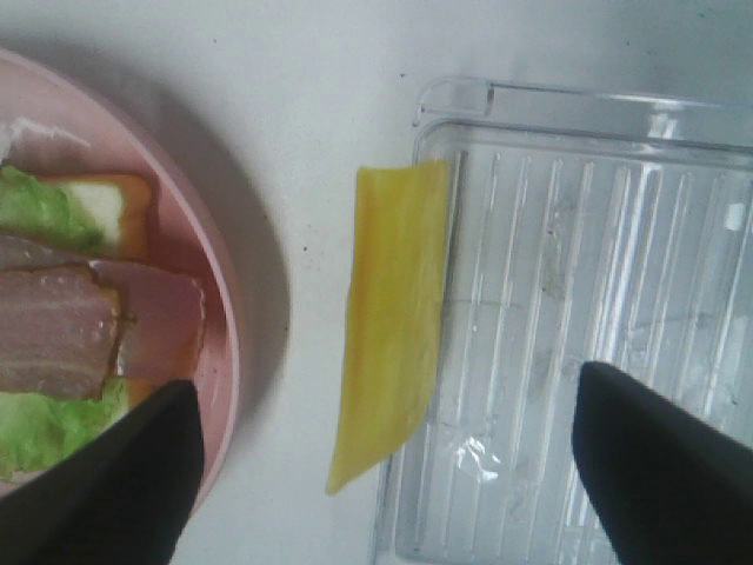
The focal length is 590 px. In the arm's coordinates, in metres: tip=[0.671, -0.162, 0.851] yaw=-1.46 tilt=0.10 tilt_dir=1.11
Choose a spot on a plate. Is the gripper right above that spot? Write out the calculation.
Plate: pixel (64, 130)
Spot straight below the gripper: (385, 339)
Error right in the picture ≈ -0.125 m
Error up in the picture ≈ 0.044 m
Picture right, in the arm's axes = (cos(yaw), sin(yaw)) = (cos(-1.46), sin(-1.46)) = (0.111, -0.994)
Picture up, in the arm's axes = (-sin(yaw), cos(yaw)) = (0.994, 0.111)
Move = error right * picture right + error up * picture up = -0.125 * (0.111, -0.994) + 0.044 * (0.994, 0.111) = (0.030, 0.129) m
Target = tip + move = (0.671, -0.162) + (0.030, 0.129) = (0.701, -0.033) m
Length of the move = sqrt(0.030^2 + 0.129^2) = 0.132 m
Lined up (within 0.02 m)? 0.132 >= 0.02, so no
